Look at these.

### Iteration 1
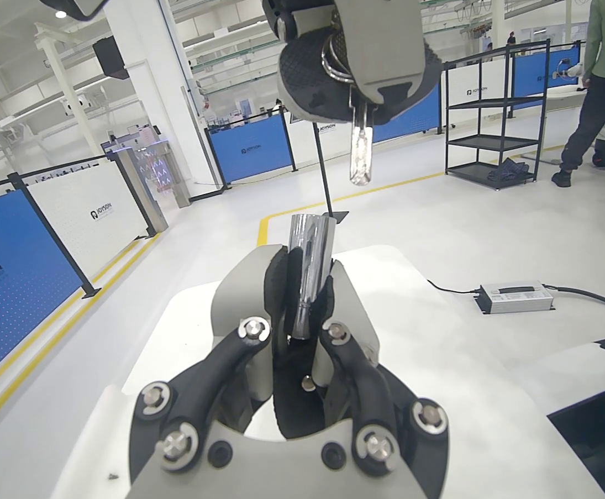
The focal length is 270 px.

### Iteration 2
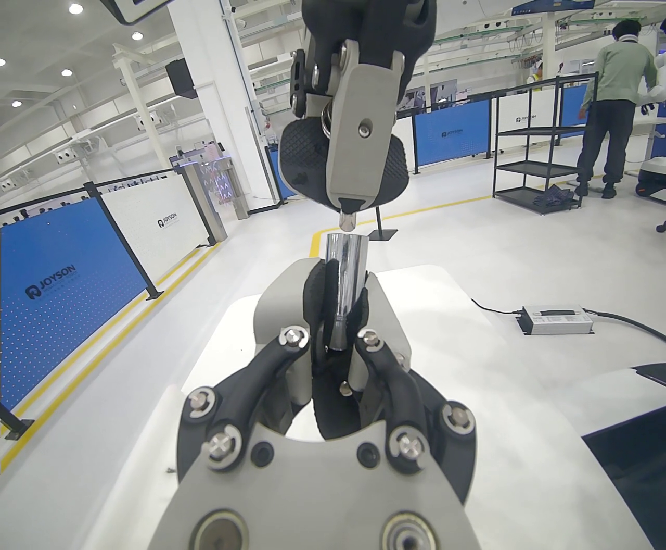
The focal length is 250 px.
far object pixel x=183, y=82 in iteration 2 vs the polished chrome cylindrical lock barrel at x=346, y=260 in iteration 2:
Pixel x=183, y=82 in iteration 2.
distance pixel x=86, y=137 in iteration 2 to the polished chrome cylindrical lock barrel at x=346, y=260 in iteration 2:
6.88 m.
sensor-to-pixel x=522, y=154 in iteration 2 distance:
4.02 m.
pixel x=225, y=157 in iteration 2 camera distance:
4.65 m.
